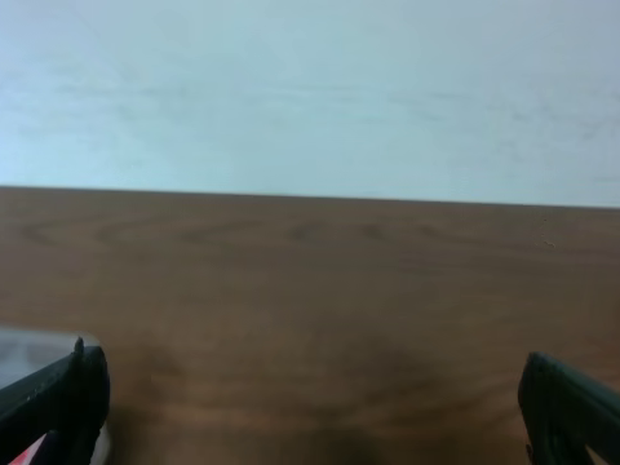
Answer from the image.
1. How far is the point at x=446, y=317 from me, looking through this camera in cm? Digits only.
41.8
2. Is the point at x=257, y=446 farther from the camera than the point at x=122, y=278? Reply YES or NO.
NO
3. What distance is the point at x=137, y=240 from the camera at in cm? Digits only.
50.0
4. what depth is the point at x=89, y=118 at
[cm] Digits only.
53.2
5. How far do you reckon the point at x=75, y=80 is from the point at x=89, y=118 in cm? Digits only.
4.7
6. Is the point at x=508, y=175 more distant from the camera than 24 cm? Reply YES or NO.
YES
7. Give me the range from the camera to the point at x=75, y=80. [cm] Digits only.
50.5
